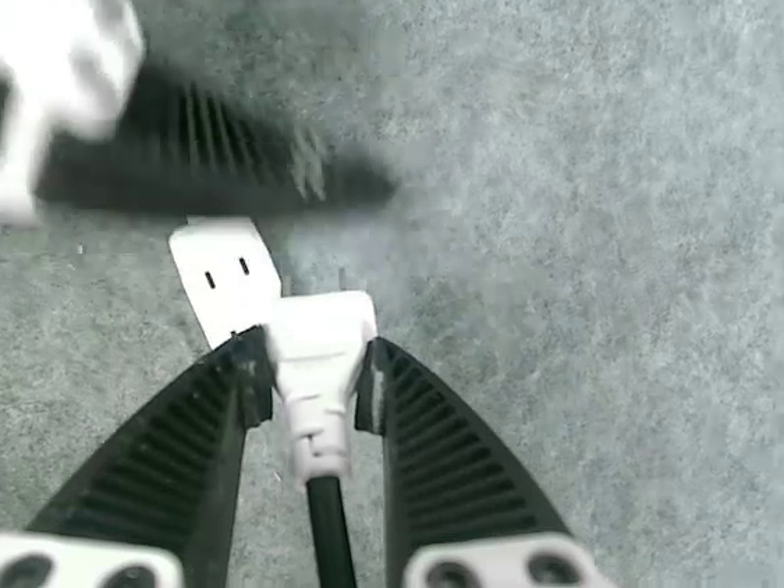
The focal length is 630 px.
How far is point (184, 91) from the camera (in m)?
0.100
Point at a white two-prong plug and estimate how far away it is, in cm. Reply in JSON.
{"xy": [314, 371], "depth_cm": 11.9}
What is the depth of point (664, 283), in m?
0.266
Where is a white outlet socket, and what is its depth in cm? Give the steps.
Location: (224, 279)
Edge pixels: (186, 289), (269, 253)
Size in the image = √((269 - 186)² + (289 - 253)²) = 90 px
Physical size ≈ 2.9 cm
Depth = focal length · physical size / size in the image = 630 · 2.9 / 90 = 20.3 cm
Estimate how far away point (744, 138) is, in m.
0.263
